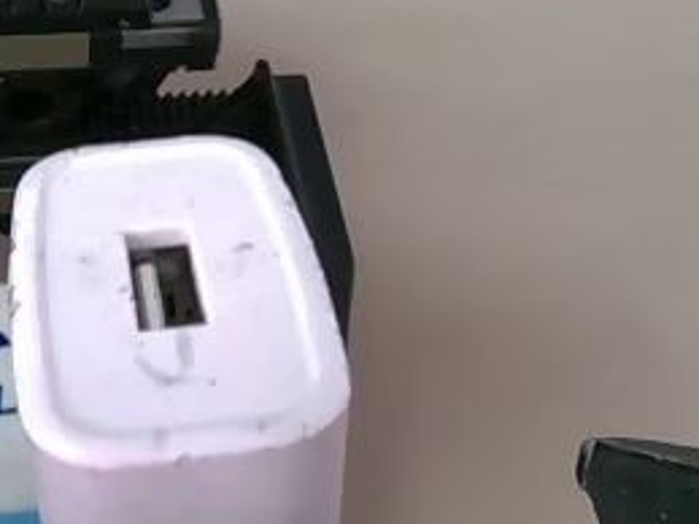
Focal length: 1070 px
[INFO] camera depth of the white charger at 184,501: 7.8 cm
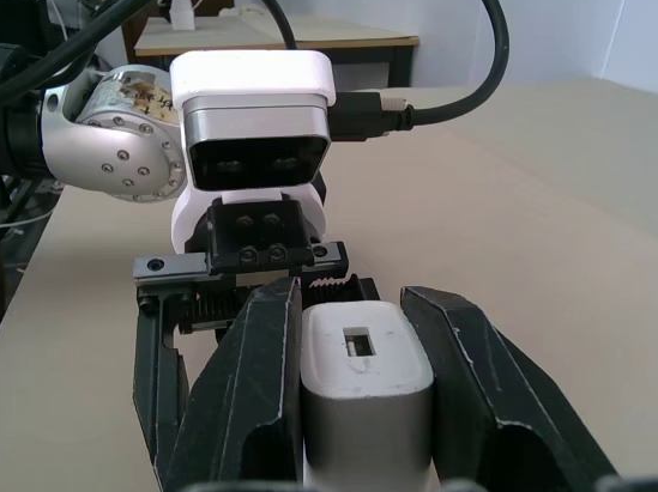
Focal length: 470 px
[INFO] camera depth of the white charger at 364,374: 7.6 cm
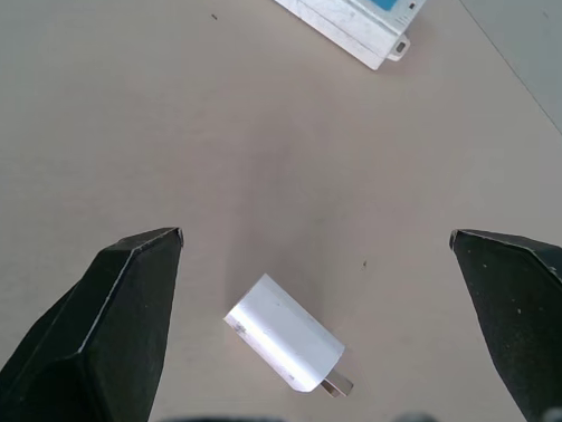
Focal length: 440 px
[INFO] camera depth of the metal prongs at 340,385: 19.1 cm
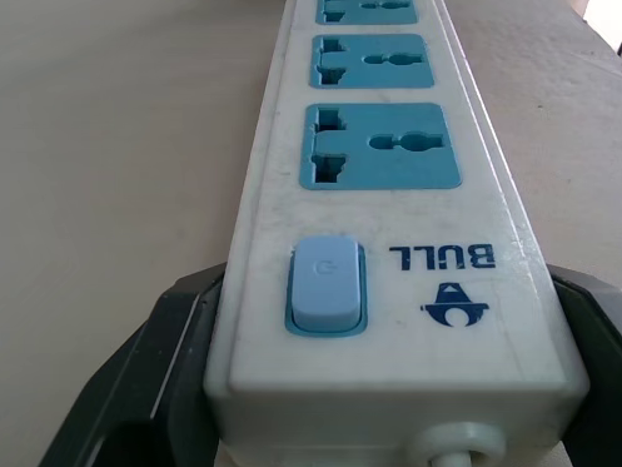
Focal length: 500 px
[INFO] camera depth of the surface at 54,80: 19.9 cm
